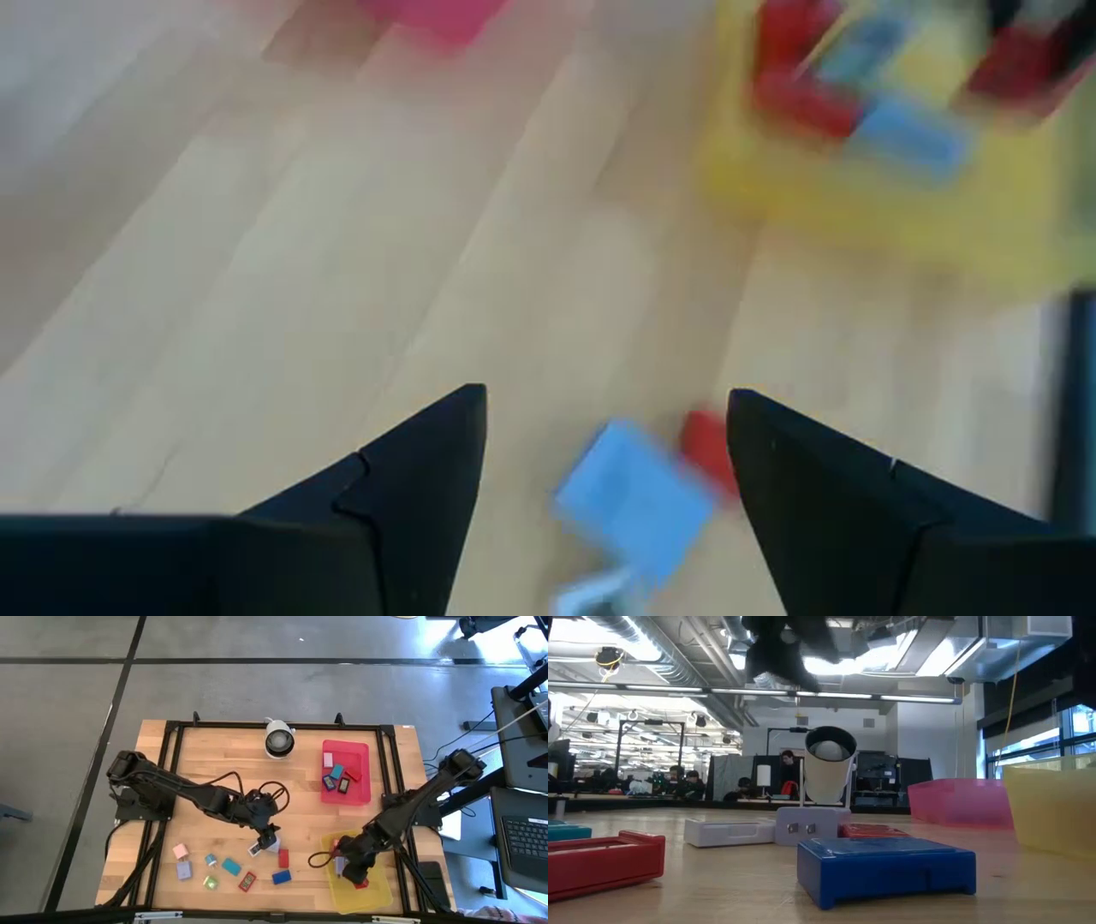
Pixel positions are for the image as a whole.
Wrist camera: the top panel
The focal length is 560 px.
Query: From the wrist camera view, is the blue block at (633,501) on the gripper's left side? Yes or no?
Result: No.
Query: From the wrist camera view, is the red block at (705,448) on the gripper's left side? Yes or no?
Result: No.
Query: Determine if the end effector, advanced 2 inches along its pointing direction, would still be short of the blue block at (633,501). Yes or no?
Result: Yes.
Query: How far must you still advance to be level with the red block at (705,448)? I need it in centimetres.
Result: 13.0 centimetres.
